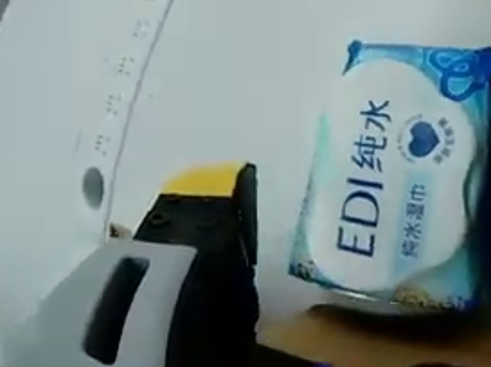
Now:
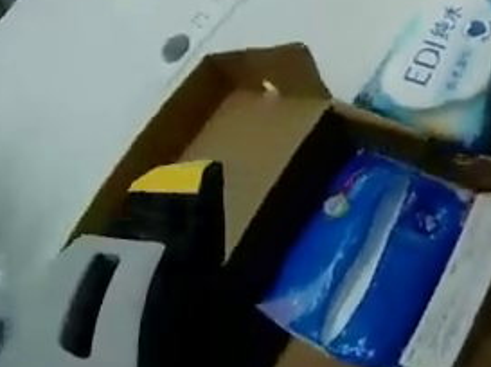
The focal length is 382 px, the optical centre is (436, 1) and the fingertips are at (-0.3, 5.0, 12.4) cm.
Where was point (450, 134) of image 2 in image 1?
[430, 299]
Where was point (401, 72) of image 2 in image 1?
[332, 236]
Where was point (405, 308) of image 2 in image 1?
out of view
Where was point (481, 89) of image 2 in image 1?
[457, 241]
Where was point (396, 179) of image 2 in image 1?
out of view
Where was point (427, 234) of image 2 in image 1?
out of view
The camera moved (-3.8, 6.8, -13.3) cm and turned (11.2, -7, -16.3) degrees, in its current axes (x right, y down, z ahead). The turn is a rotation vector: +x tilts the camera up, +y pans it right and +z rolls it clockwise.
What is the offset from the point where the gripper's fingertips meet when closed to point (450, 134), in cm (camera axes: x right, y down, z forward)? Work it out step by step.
Same point in image 1: (430, 299)
Lens distortion: too large to triangulate
Estimated depth ≈ 23.6 cm
Right of the camera ≈ 0.9 cm
Down from the camera ≈ 8.6 cm
From the fingertips = (right, down, depth) - fingertips = (0.9, 8.6, 23.6) - (-0.3, 5.0, 12.4) = (1.2, 3.6, 11.2) cm
Between the fingers? no
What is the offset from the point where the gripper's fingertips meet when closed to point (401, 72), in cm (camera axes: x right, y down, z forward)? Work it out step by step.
Same point in image 1: (332, 236)
Lens distortion: too large to triangulate
Estimated depth ≈ 25.9 cm
Right of the camera = (x - centre x) * depth / focal length = (401 - 436) * 25.9 / 382 = -2.4 cm
Down from the camera = (y - centre y) * depth / focal length = (72 - 1) * 25.9 / 382 = 4.8 cm
From the fingertips = (right, down, depth) - fingertips = (-2.4, 4.8, 25.9) - (-0.3, 5.0, 12.4) = (-2.1, -0.2, 13.5) cm
Between the fingers? no
